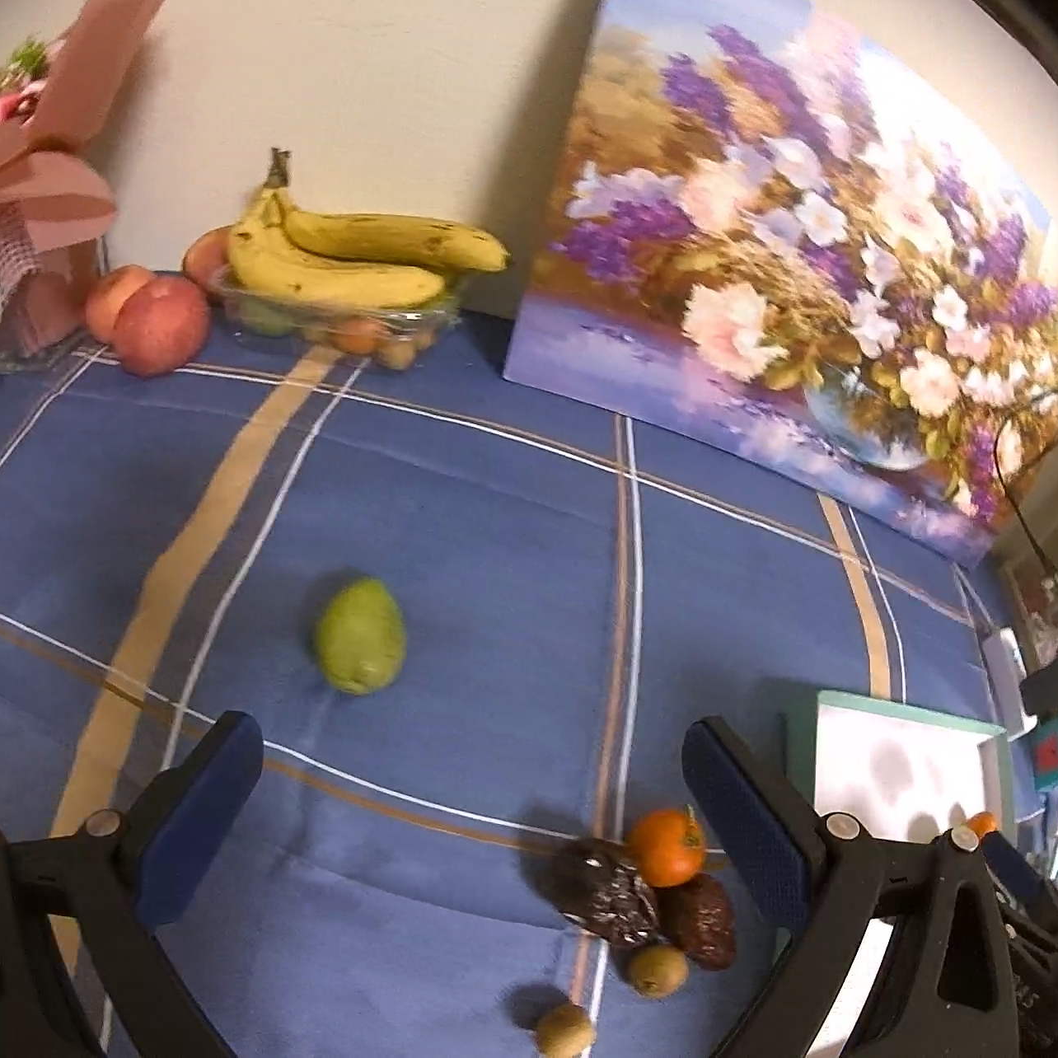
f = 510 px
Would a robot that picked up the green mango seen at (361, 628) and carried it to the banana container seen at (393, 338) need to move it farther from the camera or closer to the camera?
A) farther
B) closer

A

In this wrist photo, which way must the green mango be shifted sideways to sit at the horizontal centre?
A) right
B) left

A

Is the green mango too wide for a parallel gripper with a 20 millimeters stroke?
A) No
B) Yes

B

